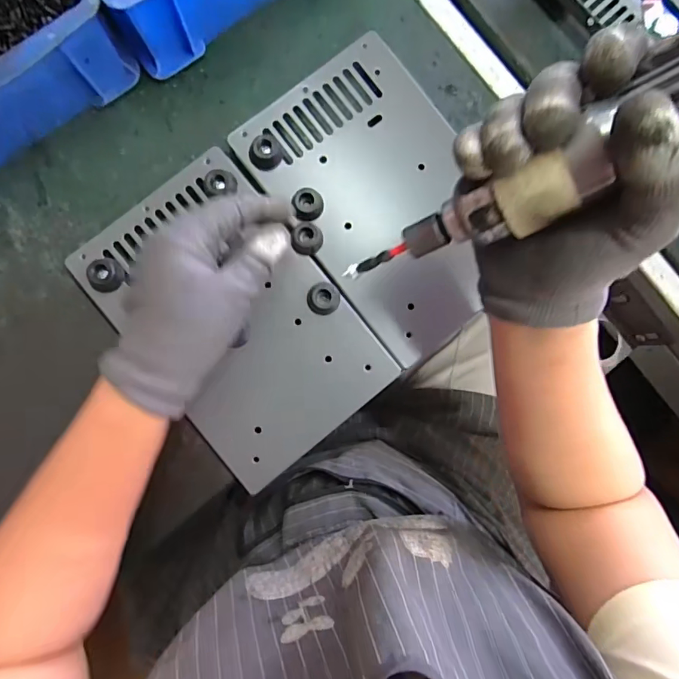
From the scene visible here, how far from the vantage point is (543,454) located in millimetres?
300

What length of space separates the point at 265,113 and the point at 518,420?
29.6 centimetres

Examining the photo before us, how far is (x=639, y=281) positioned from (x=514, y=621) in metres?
0.299

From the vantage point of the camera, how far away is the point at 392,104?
0.365m

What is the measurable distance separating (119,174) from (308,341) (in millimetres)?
202

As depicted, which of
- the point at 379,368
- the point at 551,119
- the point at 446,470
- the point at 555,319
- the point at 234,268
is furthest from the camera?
the point at 446,470

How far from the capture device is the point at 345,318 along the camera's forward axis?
357mm

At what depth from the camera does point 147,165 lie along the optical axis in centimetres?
37.1

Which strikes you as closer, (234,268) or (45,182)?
(234,268)

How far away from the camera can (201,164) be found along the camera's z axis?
0.360 meters

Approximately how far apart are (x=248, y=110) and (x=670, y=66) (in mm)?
301

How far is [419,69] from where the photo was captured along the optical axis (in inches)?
15.19

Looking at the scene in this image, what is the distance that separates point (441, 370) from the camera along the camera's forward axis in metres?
0.533

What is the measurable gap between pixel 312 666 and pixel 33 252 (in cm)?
35.6

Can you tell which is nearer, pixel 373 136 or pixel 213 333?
pixel 213 333

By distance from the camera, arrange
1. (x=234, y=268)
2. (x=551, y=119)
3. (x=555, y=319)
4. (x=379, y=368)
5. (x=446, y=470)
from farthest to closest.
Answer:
(x=446, y=470), (x=379, y=368), (x=234, y=268), (x=555, y=319), (x=551, y=119)

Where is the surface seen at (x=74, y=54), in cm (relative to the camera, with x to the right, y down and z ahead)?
(-18.1, -19.4, 31.4)

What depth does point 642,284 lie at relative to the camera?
39.8 cm

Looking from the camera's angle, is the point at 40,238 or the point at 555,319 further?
the point at 40,238

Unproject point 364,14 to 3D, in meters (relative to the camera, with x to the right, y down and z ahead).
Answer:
(0.021, -0.271, 0.385)

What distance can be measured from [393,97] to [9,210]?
1.048 feet

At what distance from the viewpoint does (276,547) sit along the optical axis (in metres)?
0.402

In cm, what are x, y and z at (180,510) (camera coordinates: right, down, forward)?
(-12.4, 13.3, 35.9)
